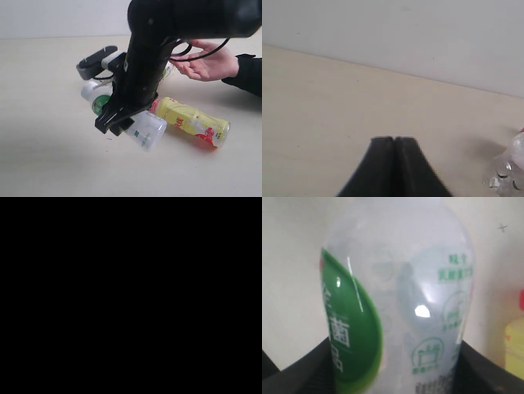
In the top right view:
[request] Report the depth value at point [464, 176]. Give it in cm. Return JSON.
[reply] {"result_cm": 50.6}
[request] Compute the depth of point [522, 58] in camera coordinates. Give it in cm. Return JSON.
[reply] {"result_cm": 73.4}
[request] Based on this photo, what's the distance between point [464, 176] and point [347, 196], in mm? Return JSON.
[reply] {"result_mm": 441}
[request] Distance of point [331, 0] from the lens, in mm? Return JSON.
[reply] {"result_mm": 644}
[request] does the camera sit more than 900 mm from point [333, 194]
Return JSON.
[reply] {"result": false}
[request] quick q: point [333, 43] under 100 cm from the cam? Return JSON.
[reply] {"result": true}
